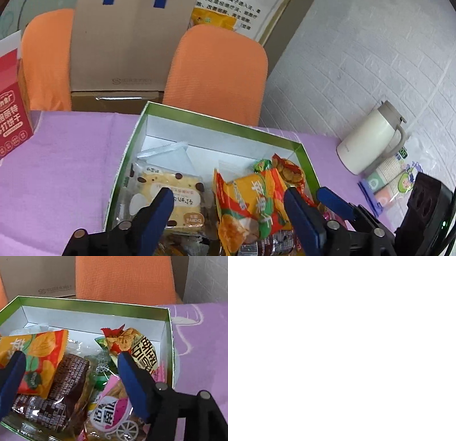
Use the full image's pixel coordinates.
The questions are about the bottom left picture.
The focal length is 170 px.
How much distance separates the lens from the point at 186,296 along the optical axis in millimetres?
947

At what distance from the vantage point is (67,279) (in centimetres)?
63.8

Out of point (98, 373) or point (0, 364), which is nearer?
point (0, 364)

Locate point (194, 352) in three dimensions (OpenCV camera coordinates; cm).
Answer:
(14.0, 1.4, 26.0)

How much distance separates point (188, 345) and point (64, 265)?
1.881 feet

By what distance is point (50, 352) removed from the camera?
0.14m

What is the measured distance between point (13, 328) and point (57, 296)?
461 mm

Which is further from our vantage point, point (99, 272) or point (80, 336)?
point (99, 272)

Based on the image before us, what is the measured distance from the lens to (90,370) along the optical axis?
0.536 feet

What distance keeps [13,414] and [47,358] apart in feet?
0.21

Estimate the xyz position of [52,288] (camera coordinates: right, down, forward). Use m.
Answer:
(-0.266, -0.264, 0.654)

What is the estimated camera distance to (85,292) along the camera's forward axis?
1.820ft

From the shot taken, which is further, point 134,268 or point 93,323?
point 134,268

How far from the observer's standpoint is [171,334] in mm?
193

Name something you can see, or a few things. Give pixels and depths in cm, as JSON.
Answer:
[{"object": "dark brown packet", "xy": [67, 384], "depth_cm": 14.3}, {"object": "pink-labelled packet", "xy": [116, 413], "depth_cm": 11.4}, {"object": "green-rimmed box", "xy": [169, 330], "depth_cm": 20.8}, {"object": "orange chip bag", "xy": [30, 354], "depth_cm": 13.6}]

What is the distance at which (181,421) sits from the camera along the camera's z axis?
186 millimetres

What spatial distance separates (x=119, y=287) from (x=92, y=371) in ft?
1.50

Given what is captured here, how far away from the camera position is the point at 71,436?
131 mm
